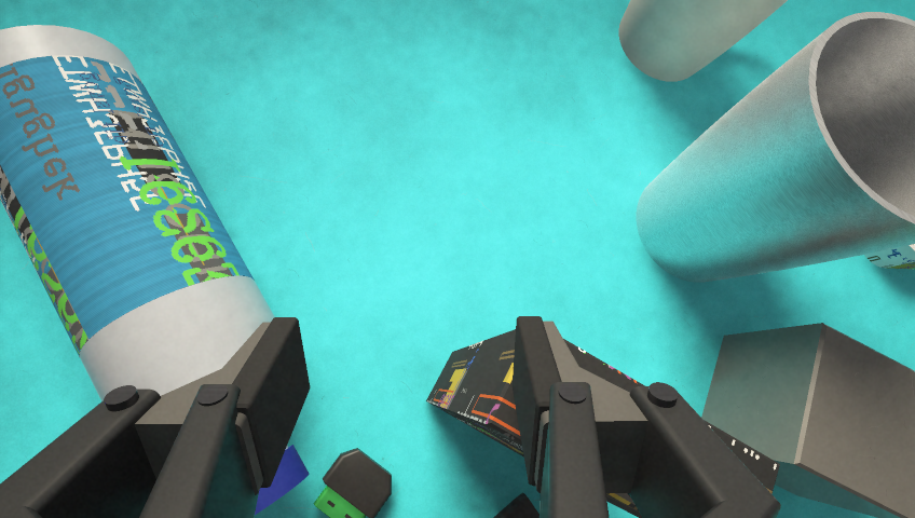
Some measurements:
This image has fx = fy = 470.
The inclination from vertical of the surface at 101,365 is 52°.
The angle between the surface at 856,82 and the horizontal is 87°.
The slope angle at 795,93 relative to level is 89°.
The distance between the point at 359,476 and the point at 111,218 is 14 cm.
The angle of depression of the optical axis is 72°.
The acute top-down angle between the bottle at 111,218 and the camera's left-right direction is 57°.
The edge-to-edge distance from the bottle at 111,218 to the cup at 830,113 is 19 cm.
